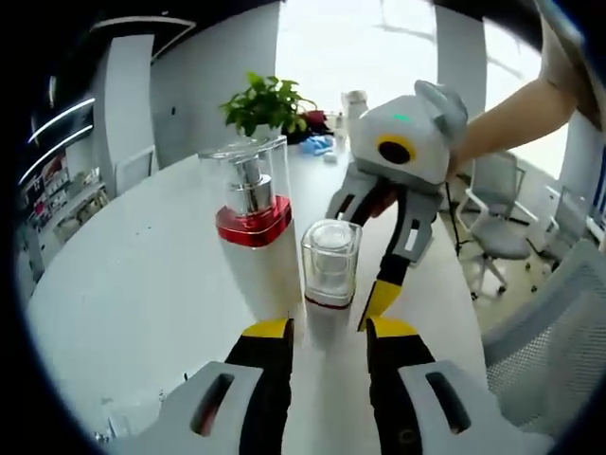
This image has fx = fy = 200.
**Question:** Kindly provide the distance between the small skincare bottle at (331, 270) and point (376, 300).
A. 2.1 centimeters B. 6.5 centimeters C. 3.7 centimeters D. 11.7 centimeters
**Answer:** B

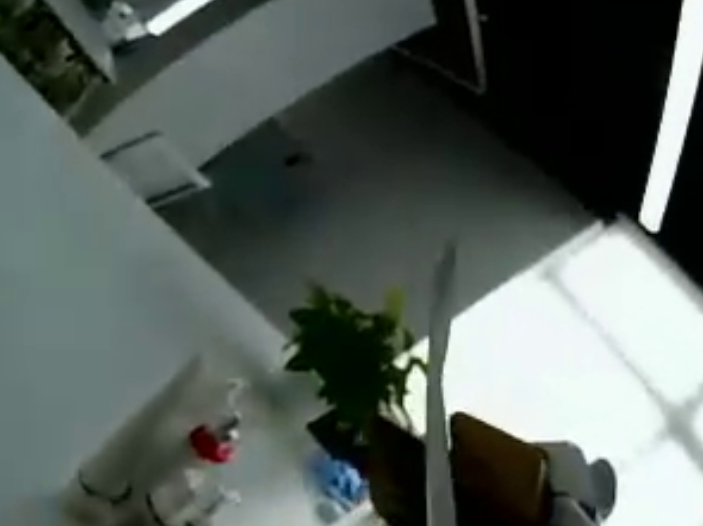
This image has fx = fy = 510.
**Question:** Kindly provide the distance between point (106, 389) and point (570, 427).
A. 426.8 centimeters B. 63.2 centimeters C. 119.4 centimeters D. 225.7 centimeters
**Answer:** D

